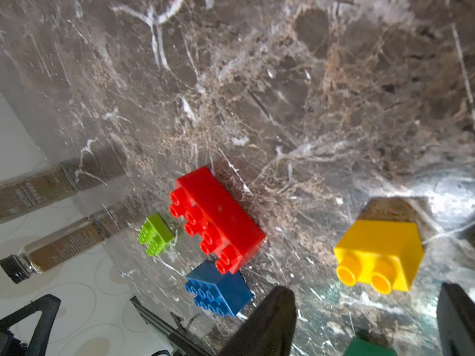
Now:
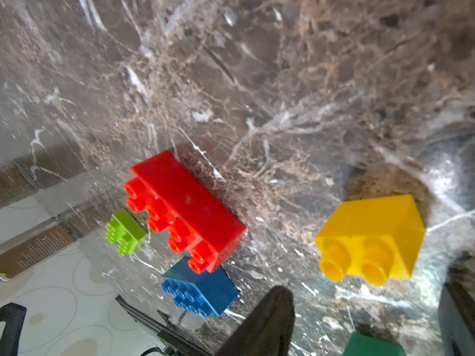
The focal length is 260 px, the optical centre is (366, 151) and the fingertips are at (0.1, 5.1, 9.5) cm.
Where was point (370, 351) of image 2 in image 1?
[368, 355]
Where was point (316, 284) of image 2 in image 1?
[323, 290]
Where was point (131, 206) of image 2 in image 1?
[172, 211]
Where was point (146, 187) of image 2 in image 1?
[187, 195]
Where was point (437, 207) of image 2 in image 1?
[423, 227]
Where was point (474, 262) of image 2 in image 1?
[453, 274]
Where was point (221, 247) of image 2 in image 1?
[244, 251]
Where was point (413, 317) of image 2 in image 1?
[406, 323]
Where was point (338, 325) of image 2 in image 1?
[340, 330]
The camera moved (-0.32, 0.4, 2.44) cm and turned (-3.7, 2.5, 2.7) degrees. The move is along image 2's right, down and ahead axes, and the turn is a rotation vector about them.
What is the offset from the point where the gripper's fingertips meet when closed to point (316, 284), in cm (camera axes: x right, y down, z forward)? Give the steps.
In image 1: (323, 290)
Lens distortion: small, but non-square pixels can throw off triangulation
Depth by eye ≈ 14.7 cm
Right of the camera ≈ -2.8 cm
Down from the camera ≈ 7.1 cm
Offset = (right, down, depth) - fingertips = (-2.8, 7.1, 14.7) - (0.1, 5.1, 9.5) = (-2.9, 2.0, 5.2) cm
Between the fingers? no
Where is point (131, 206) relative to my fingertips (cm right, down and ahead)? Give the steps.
In image 1: (172, 211)
Lens distortion: small
With the camera's turn undone = (172, 211) rotated by (3.7, -2.5, -2.7) degrees = (159, 205)
Disparity in x = 159 - 131 = 28 px
Pixels from centre = 159 - 366 = -207 px
Depth = (focal length * move right - pixels from centre * move ahead) / disparity = (260 * (-0.32) - (-207) * 2.44) / 28 = (-83.2 - (-505.08)) / 28 = 421.88 / 28 = 15.1 cm
Right of the camera ≈ -13.7 cm
Down from the camera ≈ 3.0 cm
Offset = (right, down, depth) - fingertips = (-13.7, 3.0, 15.1) - (0.1, 5.1, 9.5) = (-13.8, -2.1, 5.6) cm
Between the fingers? no
